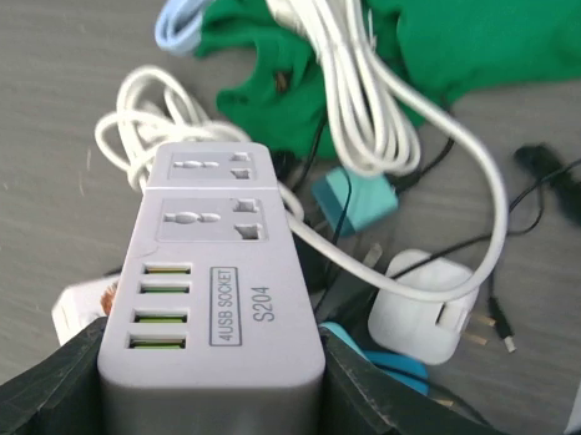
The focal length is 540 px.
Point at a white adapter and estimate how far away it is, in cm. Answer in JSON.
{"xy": [210, 353], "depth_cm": 11.9}
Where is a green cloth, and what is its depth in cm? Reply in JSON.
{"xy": [485, 25], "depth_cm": 30.2}
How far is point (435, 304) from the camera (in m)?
0.339
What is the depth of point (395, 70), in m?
0.340
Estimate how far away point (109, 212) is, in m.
0.435
